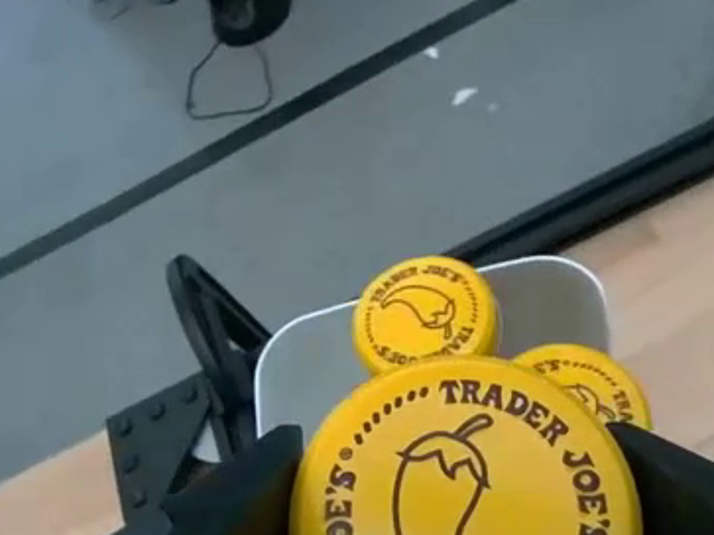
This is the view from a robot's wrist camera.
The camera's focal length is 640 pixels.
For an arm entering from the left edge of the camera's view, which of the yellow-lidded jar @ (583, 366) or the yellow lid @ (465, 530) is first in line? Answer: the yellow lid
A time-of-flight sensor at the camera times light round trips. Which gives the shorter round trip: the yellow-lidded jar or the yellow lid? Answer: the yellow lid
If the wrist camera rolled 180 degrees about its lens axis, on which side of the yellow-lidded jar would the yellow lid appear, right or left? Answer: right
